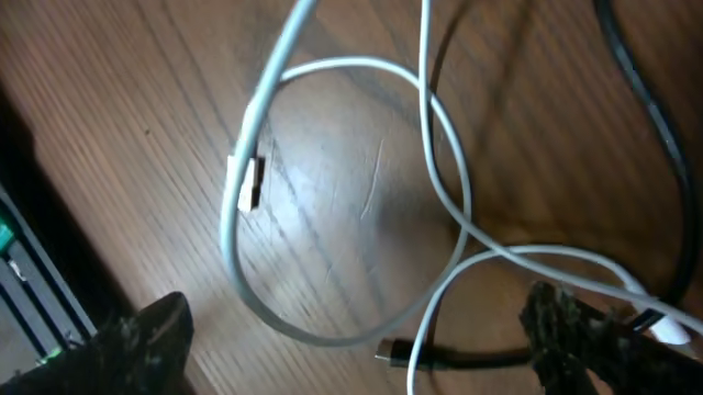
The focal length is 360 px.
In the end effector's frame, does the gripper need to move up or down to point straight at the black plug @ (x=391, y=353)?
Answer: down
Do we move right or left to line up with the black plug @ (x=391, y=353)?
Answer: right
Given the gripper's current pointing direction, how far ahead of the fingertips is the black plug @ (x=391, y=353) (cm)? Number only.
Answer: 5.0
